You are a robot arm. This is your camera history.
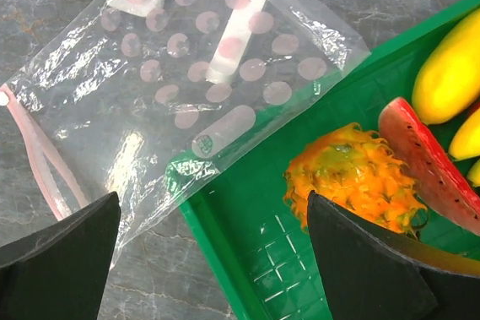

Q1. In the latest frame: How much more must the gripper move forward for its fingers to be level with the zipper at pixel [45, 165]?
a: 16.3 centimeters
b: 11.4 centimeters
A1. a

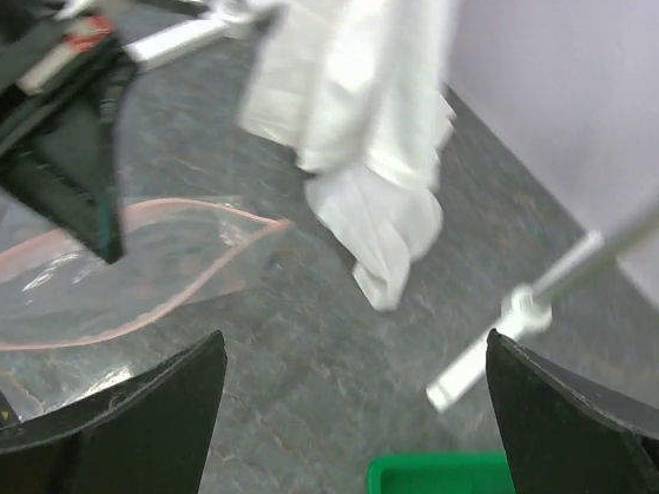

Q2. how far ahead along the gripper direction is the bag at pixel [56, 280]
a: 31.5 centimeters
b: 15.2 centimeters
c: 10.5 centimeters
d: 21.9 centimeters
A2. d

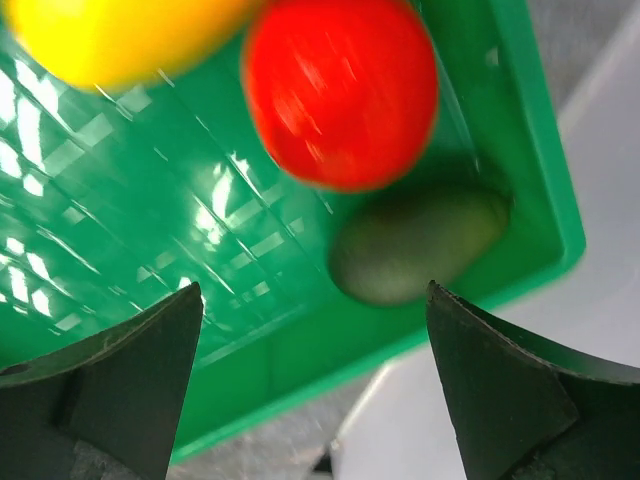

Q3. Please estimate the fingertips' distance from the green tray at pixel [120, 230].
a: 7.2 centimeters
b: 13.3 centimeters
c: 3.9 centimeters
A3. b

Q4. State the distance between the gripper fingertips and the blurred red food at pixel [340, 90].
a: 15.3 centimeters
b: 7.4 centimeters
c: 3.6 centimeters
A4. b

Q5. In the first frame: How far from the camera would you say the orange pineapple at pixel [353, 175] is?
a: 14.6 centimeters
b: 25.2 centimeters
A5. b

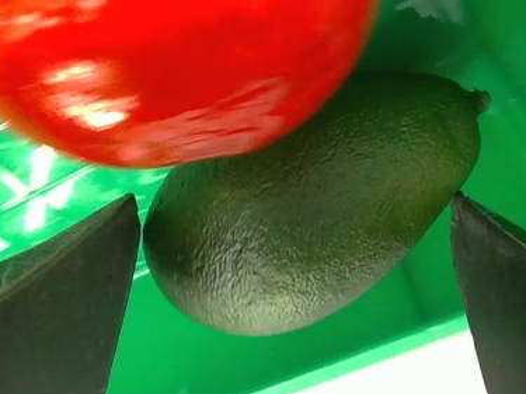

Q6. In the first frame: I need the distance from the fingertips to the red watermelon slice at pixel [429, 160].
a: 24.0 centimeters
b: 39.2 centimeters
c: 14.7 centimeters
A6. a

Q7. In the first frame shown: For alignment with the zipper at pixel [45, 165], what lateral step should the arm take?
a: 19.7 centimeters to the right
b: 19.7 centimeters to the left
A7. b

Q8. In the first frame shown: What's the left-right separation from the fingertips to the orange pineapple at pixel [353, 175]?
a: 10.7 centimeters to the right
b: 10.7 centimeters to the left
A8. a

